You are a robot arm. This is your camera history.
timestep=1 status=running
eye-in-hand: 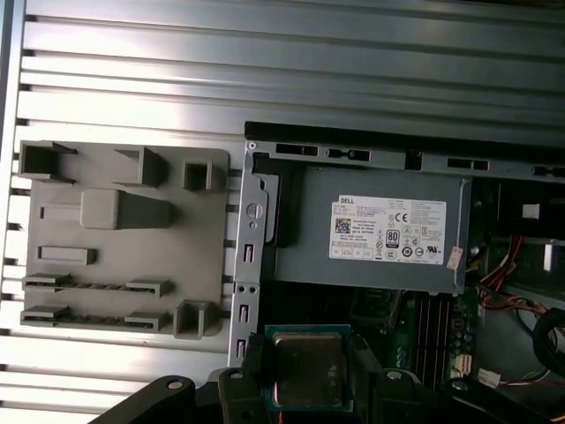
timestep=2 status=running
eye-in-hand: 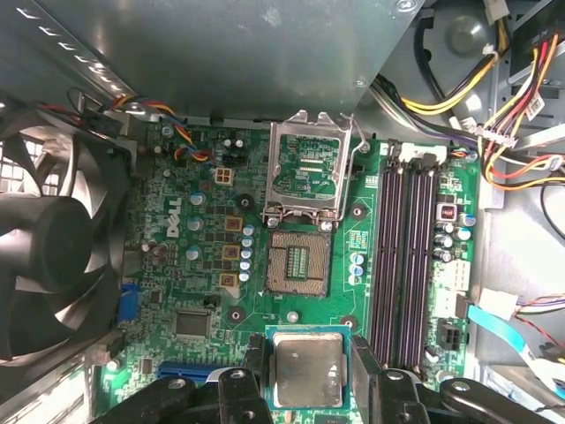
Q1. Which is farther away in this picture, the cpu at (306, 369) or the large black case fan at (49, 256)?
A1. Of the cpu at (306, 369) and the large black case fan at (49, 256), the one farther from the camera is the cpu.

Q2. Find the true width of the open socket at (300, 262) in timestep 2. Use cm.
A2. Edge to edge, the open socket at (300, 262) in timestep 2 spans 4.0 centimetres.

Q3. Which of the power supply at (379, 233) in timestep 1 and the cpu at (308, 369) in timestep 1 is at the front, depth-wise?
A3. Out of the power supply at (379, 233) in timestep 1 and the cpu at (308, 369) in timestep 1, closest to the camera is the cpu.

